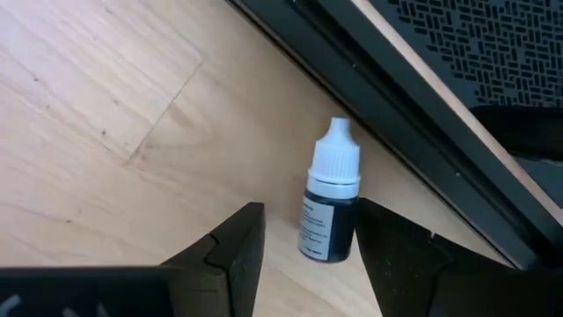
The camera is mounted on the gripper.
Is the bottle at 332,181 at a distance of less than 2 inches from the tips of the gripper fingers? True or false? true
